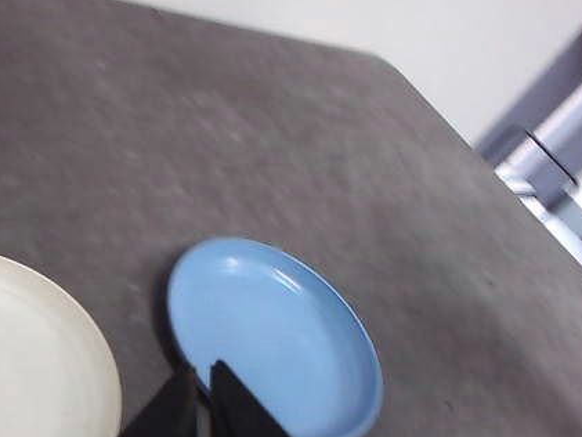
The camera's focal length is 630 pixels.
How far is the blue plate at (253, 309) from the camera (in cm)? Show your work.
Real size ≈ 19.9 cm
Edge pixels: (172, 276), (381, 401)
Apparent size = sqrt((381 - 172)^2 + (401 - 276)^2) = 244 px
Depth = focal length * real size / apparent size = 630 * 19.9 / 244 = 51.4 cm
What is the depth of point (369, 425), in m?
0.491
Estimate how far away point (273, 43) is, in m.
1.015
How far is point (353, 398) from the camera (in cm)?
52.2
